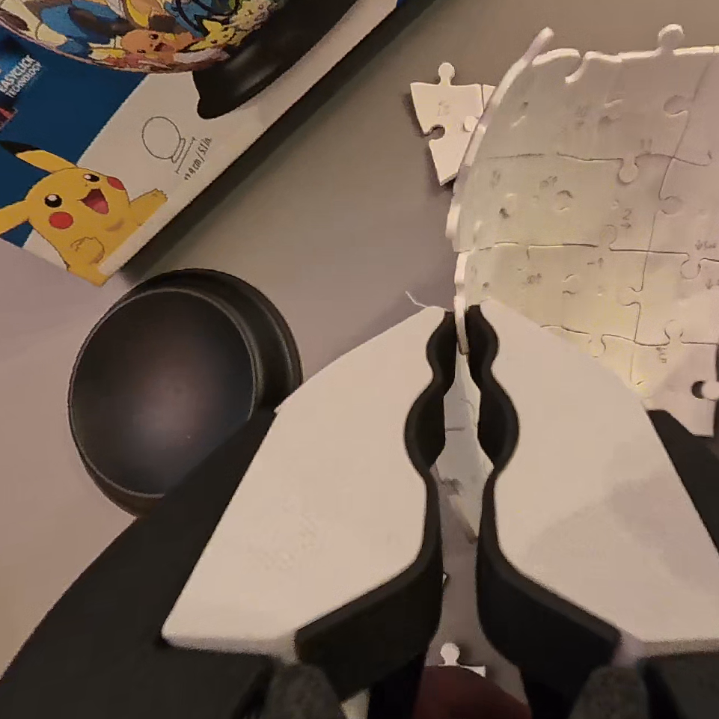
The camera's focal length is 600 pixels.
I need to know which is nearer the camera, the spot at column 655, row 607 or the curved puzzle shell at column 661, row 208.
I'd say the spot at column 655, row 607.

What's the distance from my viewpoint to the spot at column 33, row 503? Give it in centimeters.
Somewhere near 24.9 centimeters.

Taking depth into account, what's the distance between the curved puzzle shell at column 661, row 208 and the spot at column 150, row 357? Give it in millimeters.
My estimate is 173 millimeters.

